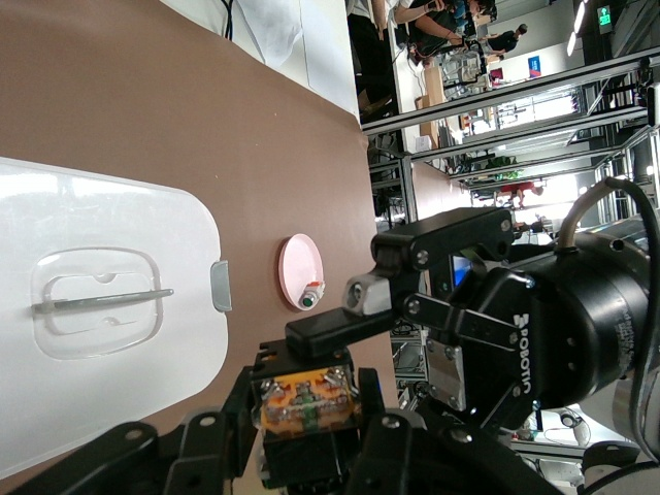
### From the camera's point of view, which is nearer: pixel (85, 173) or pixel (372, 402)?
pixel (372, 402)

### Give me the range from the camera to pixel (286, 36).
roughly 100.5 cm

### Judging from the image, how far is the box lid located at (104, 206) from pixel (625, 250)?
roughly 40.0 cm

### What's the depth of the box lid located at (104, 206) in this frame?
roughly 37.4 cm

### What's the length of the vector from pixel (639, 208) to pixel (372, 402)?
roughly 14.0 cm

